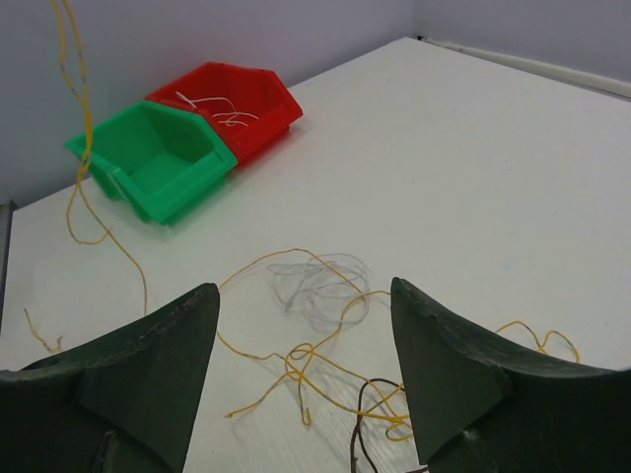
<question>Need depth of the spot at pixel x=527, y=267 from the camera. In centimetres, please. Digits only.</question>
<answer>31.2</answer>
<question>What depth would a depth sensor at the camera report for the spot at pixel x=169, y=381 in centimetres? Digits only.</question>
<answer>9.9</answer>
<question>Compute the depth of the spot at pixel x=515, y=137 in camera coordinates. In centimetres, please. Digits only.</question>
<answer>43.4</answer>
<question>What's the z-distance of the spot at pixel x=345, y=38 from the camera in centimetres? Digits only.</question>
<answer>67.7</answer>
